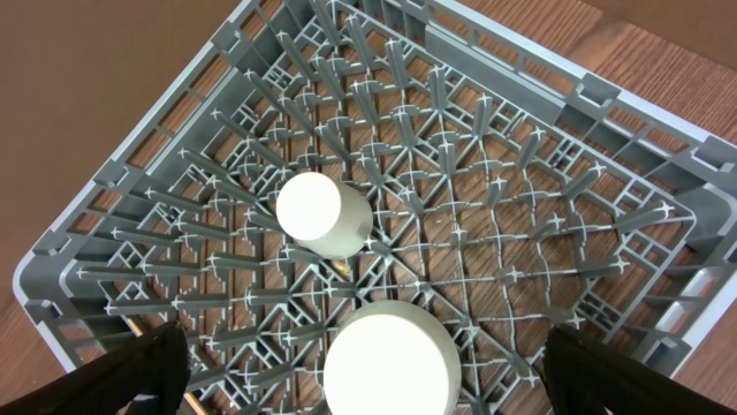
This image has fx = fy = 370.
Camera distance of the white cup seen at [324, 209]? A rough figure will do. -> 30cm.
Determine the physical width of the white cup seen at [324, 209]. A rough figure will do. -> Approximately 6cm.
